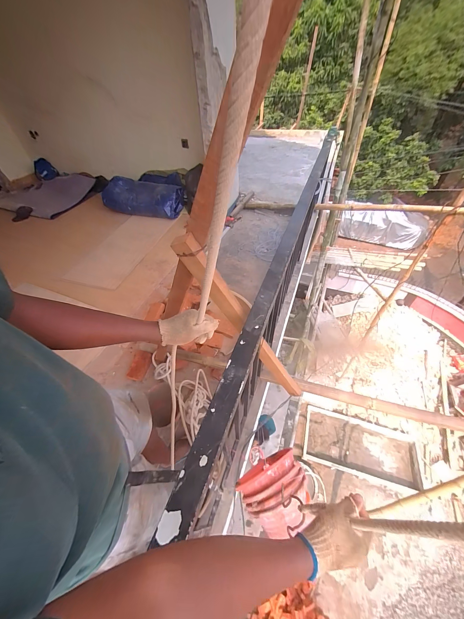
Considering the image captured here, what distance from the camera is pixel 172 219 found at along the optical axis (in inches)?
102.31

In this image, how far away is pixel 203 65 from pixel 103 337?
81.12 inches

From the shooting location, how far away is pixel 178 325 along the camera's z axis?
0.532 metres

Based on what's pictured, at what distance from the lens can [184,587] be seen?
0.270 m

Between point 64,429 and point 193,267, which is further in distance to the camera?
point 193,267

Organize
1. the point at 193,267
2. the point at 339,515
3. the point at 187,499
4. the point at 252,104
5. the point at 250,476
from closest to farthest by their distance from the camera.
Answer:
the point at 252,104
the point at 339,515
the point at 187,499
the point at 193,267
the point at 250,476

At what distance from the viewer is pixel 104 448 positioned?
38.3 centimetres

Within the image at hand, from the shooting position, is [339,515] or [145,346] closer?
[339,515]

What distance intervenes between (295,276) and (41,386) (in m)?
1.891

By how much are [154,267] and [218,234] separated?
2079mm

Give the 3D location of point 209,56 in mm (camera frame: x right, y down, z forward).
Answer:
(-147, -1666, 1550)

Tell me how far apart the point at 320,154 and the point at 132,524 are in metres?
2.045

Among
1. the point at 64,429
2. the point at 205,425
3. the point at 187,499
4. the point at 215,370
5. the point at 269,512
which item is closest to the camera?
the point at 64,429

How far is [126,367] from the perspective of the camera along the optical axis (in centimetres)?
160.4

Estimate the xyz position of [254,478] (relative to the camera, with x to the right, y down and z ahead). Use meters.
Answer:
(0.077, 0.575, 0.800)

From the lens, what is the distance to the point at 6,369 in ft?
0.770

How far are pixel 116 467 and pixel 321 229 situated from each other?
9.188 ft

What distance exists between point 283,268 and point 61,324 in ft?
2.320

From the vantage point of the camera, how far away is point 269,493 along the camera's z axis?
0.758 m

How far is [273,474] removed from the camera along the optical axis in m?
0.793

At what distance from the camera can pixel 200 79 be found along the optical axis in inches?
67.92

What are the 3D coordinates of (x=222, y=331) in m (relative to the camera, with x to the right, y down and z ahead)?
(-0.066, 0.156, 1.669)

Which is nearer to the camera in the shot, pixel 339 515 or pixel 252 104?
pixel 252 104
